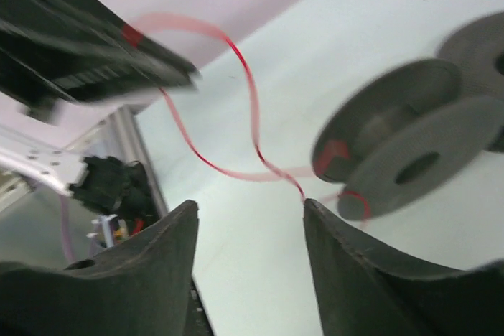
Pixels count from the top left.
gripper moves left: farther from the dark grey perforated spool at x=431, y=148? yes
With a reach of 0.1 metres from the fingertips, would the gripper be able to touch the big spool at x=406, y=133 without moving the arm? no
Would the fingertips stop short of being level with the dark grey perforated spool at x=431, y=148 if the gripper moved 0.08 metres the way it points? yes
